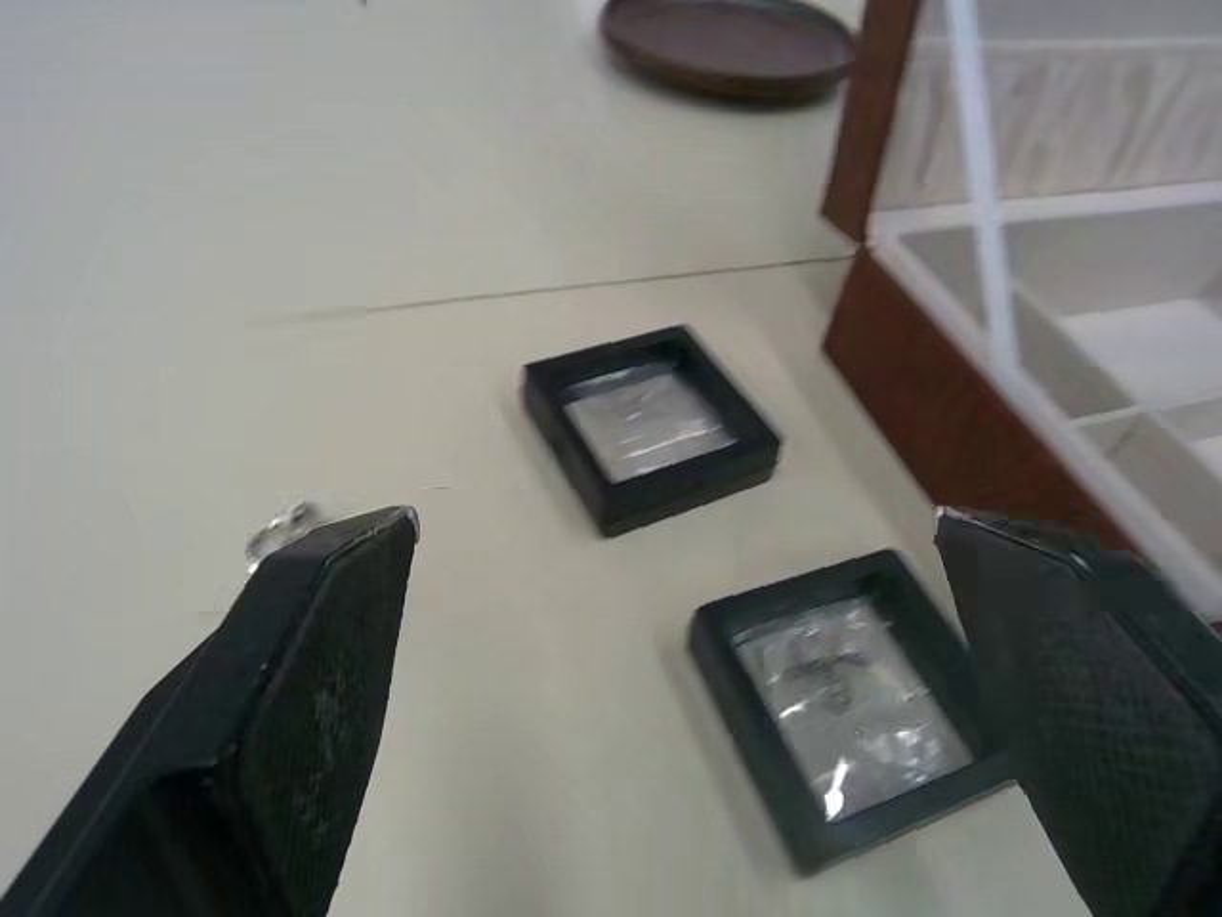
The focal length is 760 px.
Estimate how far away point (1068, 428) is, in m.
0.207
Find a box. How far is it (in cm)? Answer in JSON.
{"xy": [655, 438], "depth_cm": 26.1}
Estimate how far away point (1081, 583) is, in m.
0.071
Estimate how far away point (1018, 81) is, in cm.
28.9
